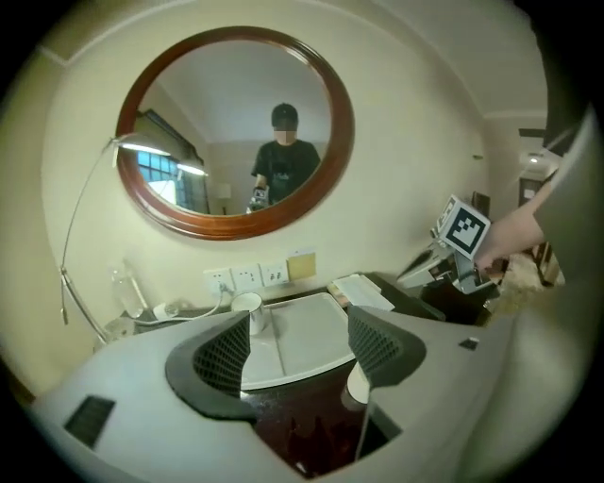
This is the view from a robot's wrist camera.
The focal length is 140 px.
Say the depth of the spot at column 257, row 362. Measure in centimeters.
25.5 centimeters

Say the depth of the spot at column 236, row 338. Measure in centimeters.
8.4 centimeters

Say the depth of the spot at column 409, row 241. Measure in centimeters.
67.3 centimeters

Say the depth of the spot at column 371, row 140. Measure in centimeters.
46.2 centimeters

